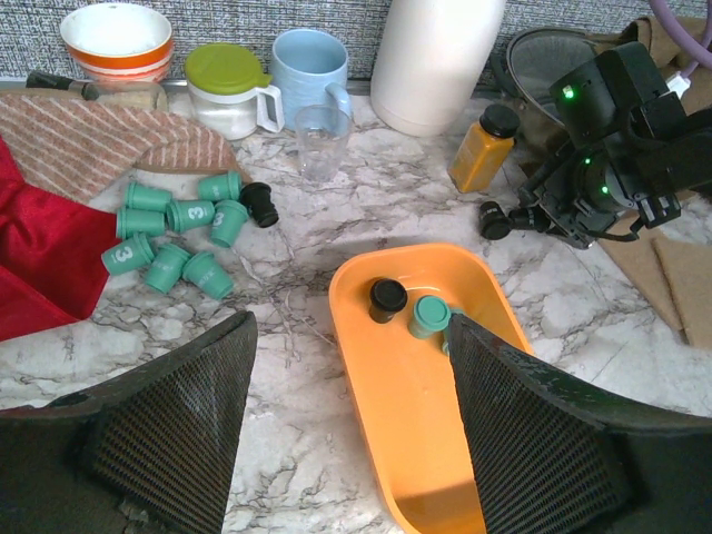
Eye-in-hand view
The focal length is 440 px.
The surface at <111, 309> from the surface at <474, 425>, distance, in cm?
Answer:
roughly 38.4 centimeters
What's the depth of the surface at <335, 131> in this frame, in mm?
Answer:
roughly 515 millimeters
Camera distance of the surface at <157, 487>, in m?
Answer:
roughly 0.079 meters
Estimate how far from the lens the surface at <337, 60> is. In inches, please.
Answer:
roughly 20.8 inches
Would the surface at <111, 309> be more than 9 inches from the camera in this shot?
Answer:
yep
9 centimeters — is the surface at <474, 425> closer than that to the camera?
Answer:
nope
